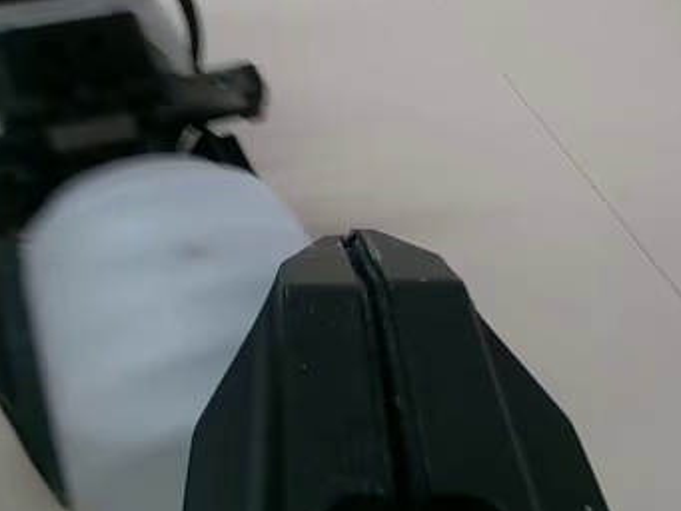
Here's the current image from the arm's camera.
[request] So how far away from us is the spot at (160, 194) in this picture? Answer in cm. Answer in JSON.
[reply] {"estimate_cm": 12.7}
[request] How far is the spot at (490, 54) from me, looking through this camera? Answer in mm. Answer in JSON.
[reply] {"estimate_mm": 359}
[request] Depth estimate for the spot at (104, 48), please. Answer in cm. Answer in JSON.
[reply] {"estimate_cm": 17.1}
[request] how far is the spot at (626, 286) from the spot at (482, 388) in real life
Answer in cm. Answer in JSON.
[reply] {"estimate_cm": 22.0}
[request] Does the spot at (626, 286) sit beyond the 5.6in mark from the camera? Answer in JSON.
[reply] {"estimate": true}
